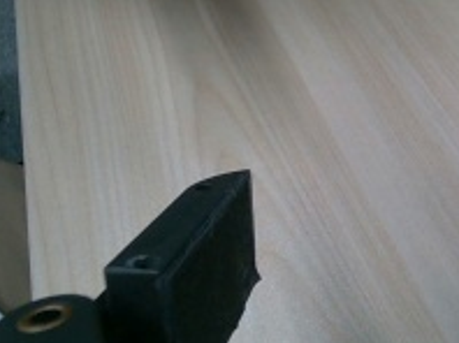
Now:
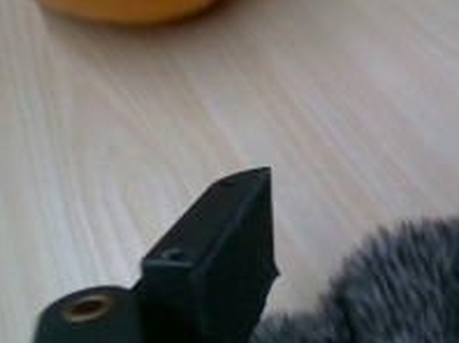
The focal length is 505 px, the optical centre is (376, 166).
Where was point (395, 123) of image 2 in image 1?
out of view
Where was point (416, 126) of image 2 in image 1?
out of view
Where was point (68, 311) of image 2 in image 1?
on the gripper
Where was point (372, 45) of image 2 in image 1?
out of view
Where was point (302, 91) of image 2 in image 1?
out of view
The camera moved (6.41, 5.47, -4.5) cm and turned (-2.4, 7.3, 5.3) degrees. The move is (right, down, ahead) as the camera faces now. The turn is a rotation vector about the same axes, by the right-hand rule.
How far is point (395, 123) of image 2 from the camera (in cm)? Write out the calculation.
Same point in image 1: out of view, so can't triangulate
Estimated depth ≈ 18.2 cm
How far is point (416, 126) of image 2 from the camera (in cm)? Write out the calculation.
Same point in image 1: out of view, so can't triangulate
Estimated depth ≈ 18.2 cm
